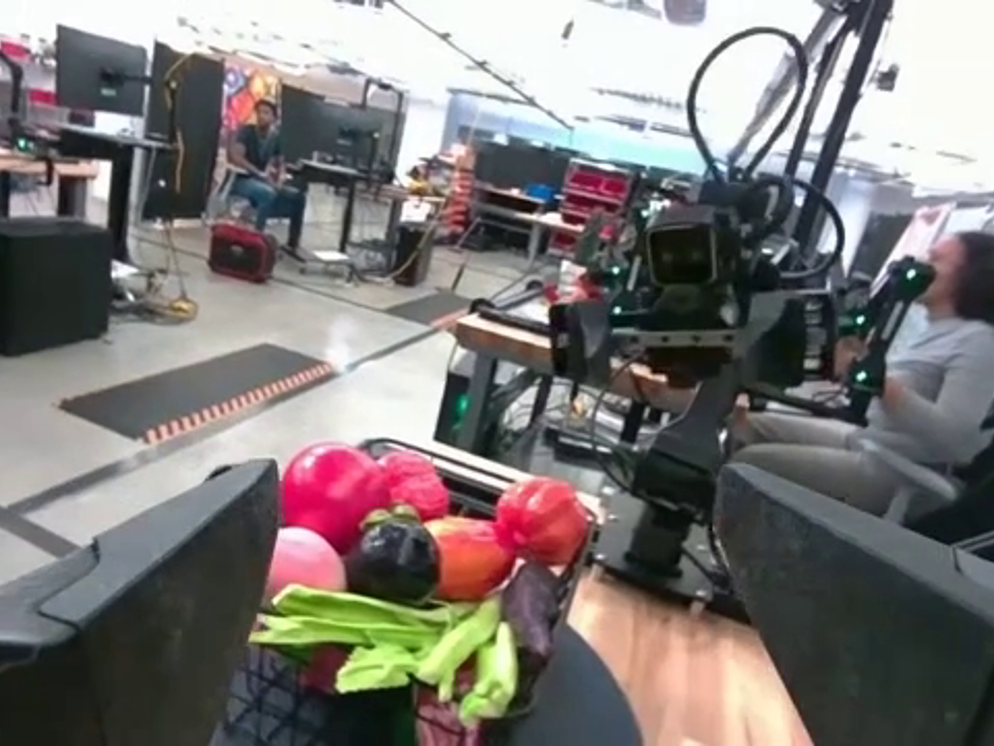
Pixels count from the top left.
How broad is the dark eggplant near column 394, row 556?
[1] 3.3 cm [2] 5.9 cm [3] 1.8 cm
[2]
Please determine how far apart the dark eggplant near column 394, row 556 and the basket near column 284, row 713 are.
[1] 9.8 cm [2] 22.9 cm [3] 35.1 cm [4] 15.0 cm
[4]
